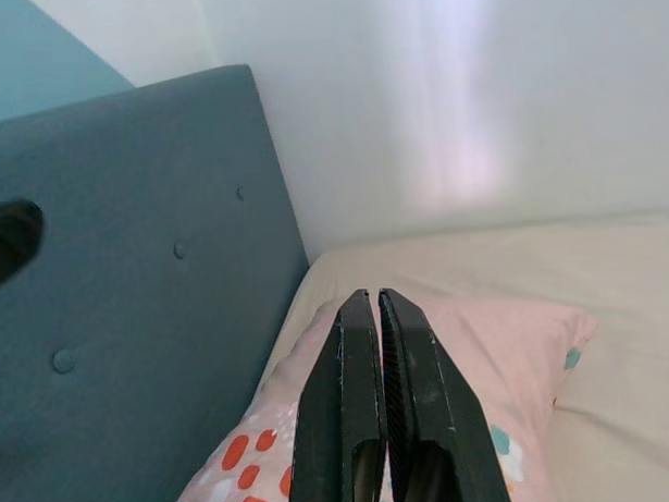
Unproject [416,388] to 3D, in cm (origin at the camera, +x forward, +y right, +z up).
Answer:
(7.5, 1.4, -2.3)

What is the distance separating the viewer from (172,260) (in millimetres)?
553

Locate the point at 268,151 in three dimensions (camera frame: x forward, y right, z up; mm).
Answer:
(878, -133, 200)

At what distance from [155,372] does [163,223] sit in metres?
0.18

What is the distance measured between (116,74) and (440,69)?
0.55 metres

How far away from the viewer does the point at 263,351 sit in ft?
2.52

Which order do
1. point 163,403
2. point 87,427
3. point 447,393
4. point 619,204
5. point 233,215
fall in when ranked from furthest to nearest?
point 619,204, point 233,215, point 163,403, point 87,427, point 447,393

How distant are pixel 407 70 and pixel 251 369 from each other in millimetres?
607

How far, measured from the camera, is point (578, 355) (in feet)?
1.87

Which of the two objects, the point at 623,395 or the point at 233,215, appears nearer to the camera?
the point at 623,395

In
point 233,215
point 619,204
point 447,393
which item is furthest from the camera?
point 619,204

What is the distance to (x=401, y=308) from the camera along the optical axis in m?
0.10

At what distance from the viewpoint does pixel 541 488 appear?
389 millimetres

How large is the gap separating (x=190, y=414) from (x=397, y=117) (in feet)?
2.09

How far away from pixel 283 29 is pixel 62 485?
774mm

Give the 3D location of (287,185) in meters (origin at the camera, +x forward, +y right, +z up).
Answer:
(0.953, -0.101, 0.143)

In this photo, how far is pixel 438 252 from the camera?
33.81 inches

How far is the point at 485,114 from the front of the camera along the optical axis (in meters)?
0.82

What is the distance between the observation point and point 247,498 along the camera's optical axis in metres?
0.37

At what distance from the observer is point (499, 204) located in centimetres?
88.9

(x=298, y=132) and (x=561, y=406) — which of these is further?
(x=298, y=132)

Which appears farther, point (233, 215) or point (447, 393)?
point (233, 215)

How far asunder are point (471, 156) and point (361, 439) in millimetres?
864
